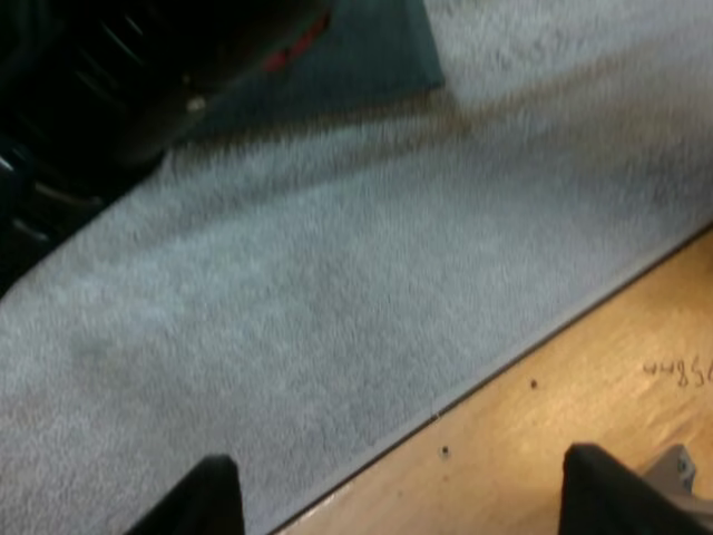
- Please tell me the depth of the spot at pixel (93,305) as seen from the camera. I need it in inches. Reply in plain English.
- In this image, the depth of the spot at pixel (93,305) is roughly 11.7 in.
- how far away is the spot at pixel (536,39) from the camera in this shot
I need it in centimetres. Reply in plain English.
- The spot at pixel (536,39) has a depth from the camera of 41.3 cm.
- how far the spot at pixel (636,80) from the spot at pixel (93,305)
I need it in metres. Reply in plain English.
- Measured point to point, the spot at pixel (636,80) and the spot at pixel (93,305) are 0.353 m apart.
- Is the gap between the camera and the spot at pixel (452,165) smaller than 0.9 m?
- yes
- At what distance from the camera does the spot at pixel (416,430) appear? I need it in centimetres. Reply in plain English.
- Relative to the camera, the spot at pixel (416,430) sits at a depth of 34.4 cm.
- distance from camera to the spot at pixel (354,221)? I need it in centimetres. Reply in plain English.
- In camera coordinates, the spot at pixel (354,221) has a depth of 34.9 cm.
